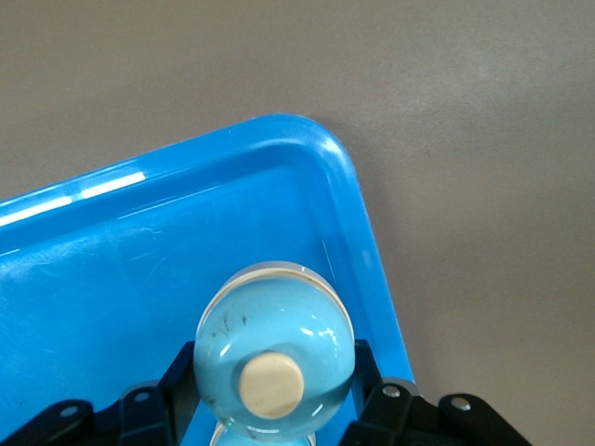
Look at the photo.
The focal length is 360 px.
How far off is the bell located at 274,357 from whoever took this picture? Round it.
Answer: 0.11 m.
What distance separates the spot at 405,57 from the camera? Round it.
Answer: 0.19 m.
Between the spot at 447,411 and the spot at 183,32, which is at greater depth?
Answer: The spot at 183,32.
What's the range from the camera to the spot at 429,397? Round it.
Answer: 0.22 m.
What's nearer the camera in this picture, the spot at 403,425 or the spot at 493,353?
Answer: The spot at 403,425.
From this vantage point, how far off is the spot at 438,50? Round it.
Answer: 0.19 m.
Please determine how far apart the bell located at 274,357 and the spot at 429,397 are. Round it.
Answer: 0.15 m.
